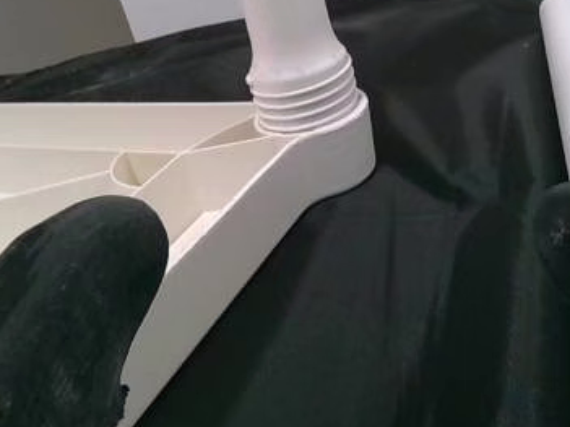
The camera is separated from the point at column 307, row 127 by 28.0 cm.
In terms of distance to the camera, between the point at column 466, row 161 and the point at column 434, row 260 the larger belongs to the point at column 466, row 161.
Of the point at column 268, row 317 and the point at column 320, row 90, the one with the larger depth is the point at column 320, row 90.
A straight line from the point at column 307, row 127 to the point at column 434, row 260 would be 8.4 cm long.
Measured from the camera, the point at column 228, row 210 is 22.7 cm away.
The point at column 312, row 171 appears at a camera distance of 28.1 cm.
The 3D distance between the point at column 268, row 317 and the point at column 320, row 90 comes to 10.4 cm.
